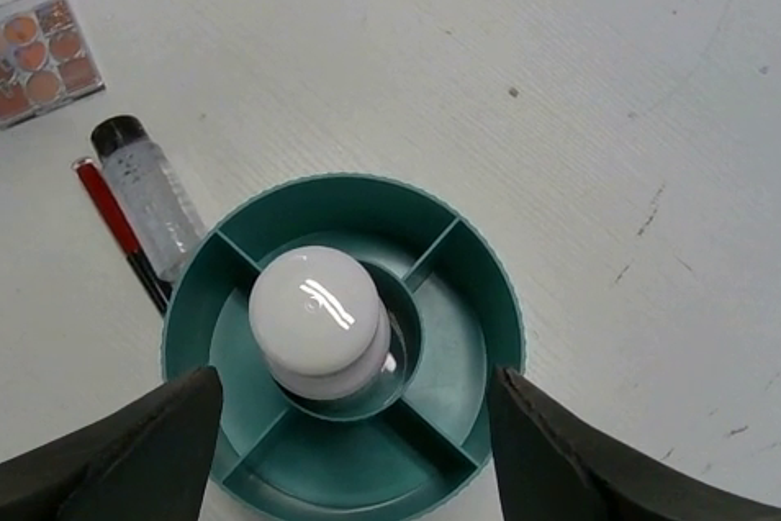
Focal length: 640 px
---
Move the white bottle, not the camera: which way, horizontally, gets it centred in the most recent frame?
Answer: Right
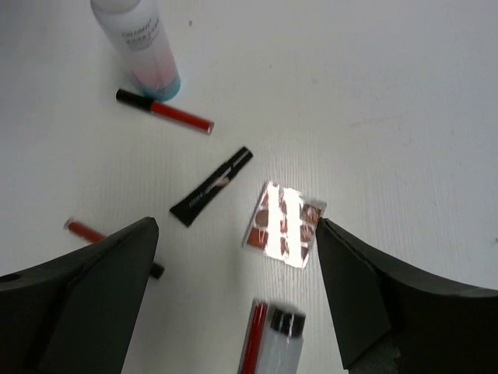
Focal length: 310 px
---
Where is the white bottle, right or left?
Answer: Left
